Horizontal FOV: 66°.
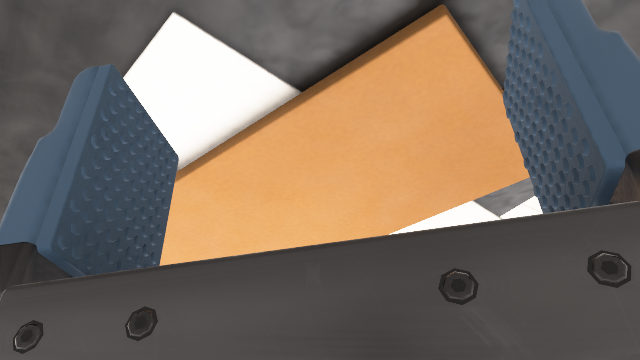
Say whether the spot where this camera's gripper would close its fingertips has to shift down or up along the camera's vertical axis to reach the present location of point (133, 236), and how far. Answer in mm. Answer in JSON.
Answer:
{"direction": "down", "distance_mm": 39}

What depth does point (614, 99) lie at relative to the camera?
0.08m

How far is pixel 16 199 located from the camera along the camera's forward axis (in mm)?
99

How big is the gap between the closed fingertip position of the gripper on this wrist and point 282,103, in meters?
0.28

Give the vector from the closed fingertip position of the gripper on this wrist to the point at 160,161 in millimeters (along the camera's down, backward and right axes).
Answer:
(20, -9, -44)

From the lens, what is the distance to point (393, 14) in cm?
34.6

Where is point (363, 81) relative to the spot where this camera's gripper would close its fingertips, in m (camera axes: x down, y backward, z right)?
(-0.049, -0.244, 0.033)

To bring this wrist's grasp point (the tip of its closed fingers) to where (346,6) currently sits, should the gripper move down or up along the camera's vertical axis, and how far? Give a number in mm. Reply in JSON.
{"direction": "up", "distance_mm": 94}

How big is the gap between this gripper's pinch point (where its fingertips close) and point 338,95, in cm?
25.8

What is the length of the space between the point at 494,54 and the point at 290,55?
0.16 metres

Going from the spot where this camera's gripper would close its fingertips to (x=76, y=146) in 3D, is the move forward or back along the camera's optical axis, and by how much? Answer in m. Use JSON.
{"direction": "back", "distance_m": 0.024}

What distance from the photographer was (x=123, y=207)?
11.6 centimetres

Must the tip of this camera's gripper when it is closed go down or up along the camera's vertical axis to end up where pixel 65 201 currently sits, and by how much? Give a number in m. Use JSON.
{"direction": "down", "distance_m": 0.029}

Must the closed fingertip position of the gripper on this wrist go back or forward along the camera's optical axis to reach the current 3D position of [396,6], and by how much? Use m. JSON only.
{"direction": "forward", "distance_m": 0.212}

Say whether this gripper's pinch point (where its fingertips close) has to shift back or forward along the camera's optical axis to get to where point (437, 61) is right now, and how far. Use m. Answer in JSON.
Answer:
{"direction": "forward", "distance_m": 0.231}

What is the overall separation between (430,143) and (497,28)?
0.11 meters

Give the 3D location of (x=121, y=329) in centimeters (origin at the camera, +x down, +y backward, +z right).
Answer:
(2.1, -6.9, -2.8)

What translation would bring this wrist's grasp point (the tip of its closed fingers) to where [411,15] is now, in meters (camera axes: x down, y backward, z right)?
(-0.090, -0.218, 0.065)

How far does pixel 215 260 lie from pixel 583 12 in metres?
0.08

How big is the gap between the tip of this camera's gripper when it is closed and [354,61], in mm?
251
